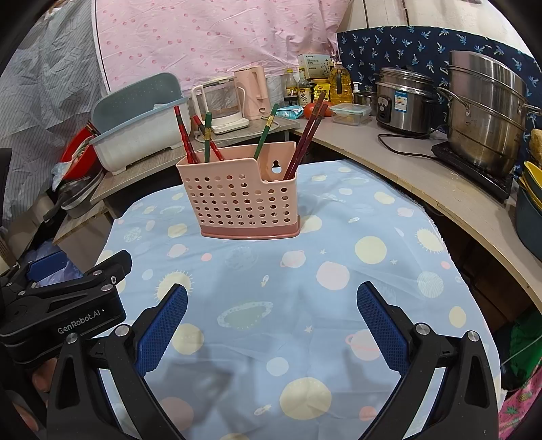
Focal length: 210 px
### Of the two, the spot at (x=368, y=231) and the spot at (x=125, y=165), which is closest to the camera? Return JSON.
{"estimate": "spot at (x=368, y=231)"}

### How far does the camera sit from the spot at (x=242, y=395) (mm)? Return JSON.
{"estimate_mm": 174}

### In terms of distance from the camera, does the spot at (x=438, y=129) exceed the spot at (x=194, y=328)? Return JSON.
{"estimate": true}

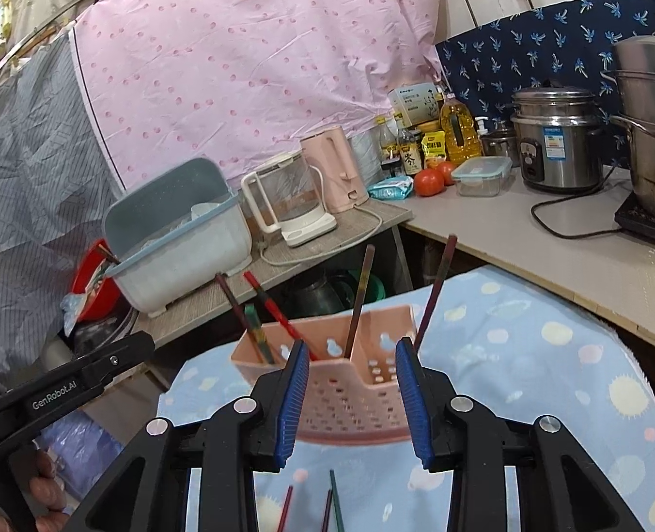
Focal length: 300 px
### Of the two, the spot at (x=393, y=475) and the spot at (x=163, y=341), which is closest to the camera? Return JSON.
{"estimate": "spot at (x=393, y=475)"}

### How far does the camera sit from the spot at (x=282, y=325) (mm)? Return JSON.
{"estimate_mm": 316}

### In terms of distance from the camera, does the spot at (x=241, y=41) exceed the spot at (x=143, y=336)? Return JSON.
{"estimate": true}

